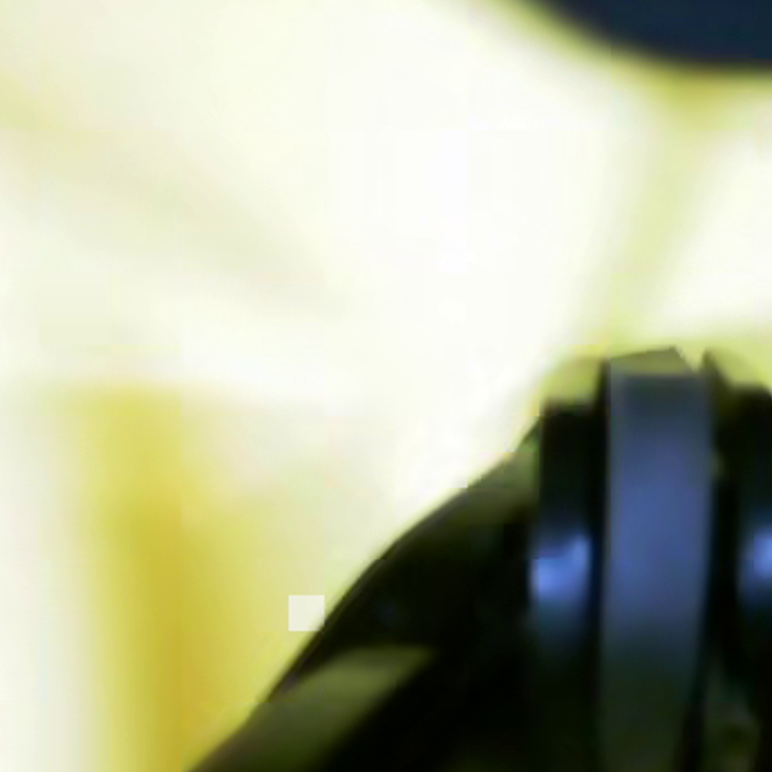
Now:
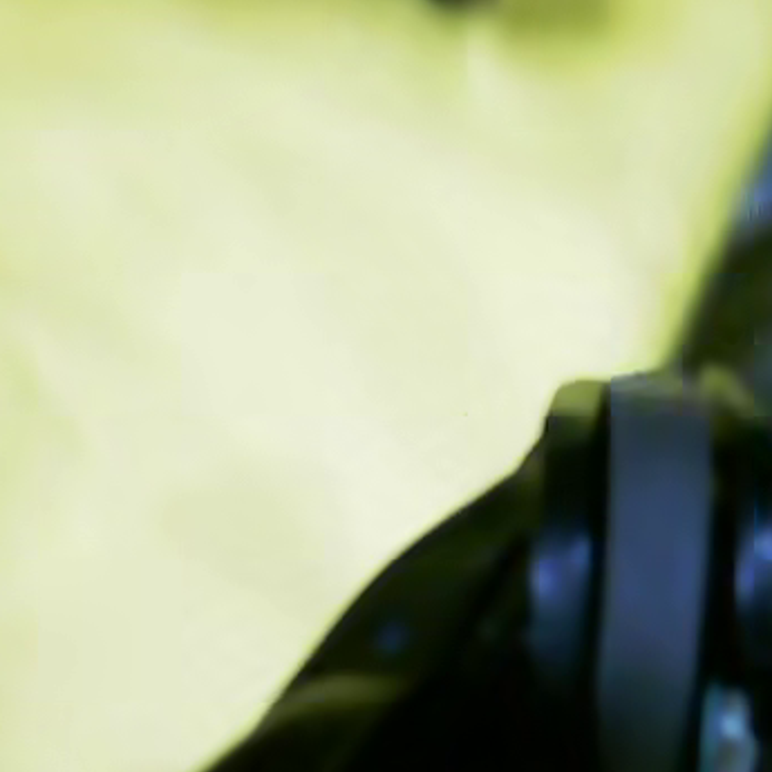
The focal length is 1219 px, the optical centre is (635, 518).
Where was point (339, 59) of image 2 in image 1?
out of view
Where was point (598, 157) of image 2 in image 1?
out of view
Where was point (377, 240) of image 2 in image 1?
out of view
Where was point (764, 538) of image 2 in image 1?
on the gripper
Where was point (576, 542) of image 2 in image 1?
on the gripper
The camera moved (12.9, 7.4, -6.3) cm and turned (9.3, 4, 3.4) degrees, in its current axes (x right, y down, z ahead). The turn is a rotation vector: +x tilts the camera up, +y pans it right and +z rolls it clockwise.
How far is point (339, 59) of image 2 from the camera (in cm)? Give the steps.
Same point in image 1: out of view, so can't triangulate
Depth by eye: about 23.0 cm
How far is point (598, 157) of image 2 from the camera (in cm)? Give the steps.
Same point in image 1: out of view, so can't triangulate
Depth by eye: about 25.3 cm
